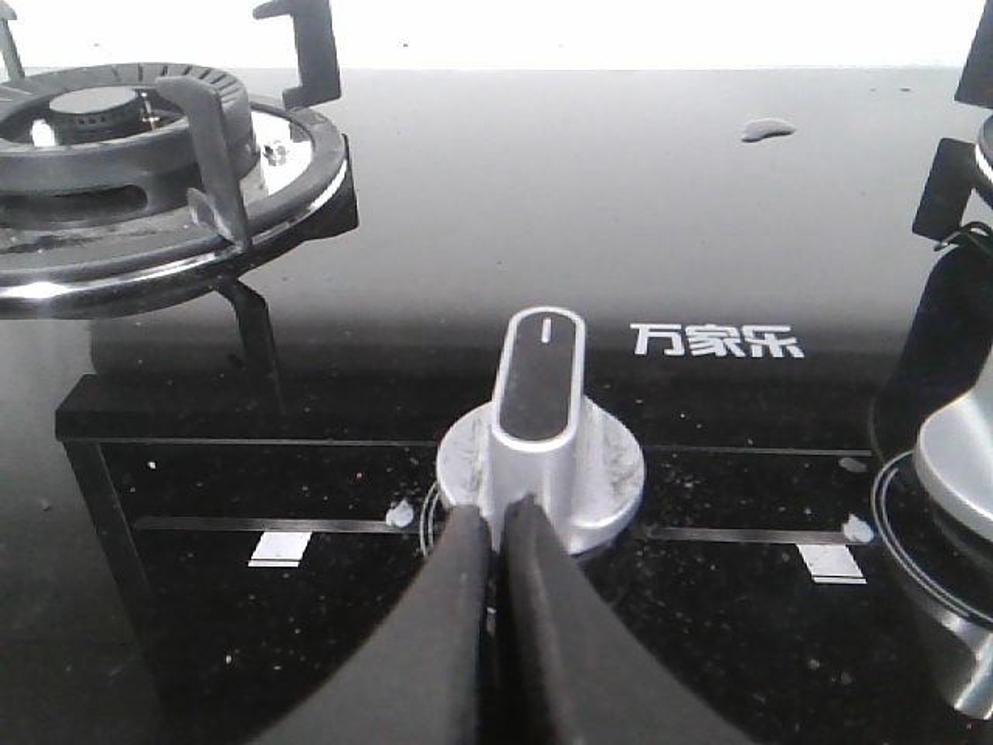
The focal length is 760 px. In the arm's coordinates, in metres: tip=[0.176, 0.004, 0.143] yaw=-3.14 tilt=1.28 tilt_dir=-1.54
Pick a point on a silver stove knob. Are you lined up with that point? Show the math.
Silver stove knob: at (540, 444)
Going straight down, the gripper lands at: (499, 677)
Gap right in the picture ≈ 0.008 m
Gap up in the picture ≈ 0.015 m
Picture right, in the arm's axes = (cos(yaw), sin(yaw)) = (cos(-3.14), sin(-3.14)) = (-1.000, -0.002)
Picture up, in the arm's axes = (-sin(yaw), cos(yaw)) = (0.002, -1.000)
Move = gap right × picture right + gap up × picture up = 0.008 × (-1.000, -0.002) + 0.015 × (0.002, -1.000) = (-0.008, -0.015) m
Goal = tip + move = (0.176, 0.004) + (-0.008, -0.015) = (0.168, -0.011) m
Length of the move = √((-0.008)² + (-0.015)²) = 0.017 m
Lined up (within 0.02 m)? 0.017 < 0.02, so yes
